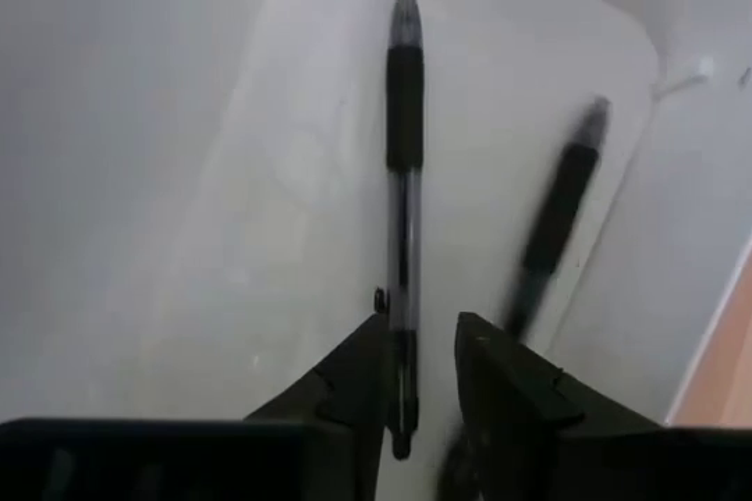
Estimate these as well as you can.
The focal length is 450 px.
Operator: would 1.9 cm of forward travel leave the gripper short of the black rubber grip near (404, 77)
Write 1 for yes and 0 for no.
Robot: 1
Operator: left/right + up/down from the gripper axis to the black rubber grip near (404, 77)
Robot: Go 4 mm left and 59 mm up.
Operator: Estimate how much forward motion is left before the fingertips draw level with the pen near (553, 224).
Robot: Roughly 41 mm.
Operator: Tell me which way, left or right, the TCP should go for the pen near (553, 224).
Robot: I'm going with right.
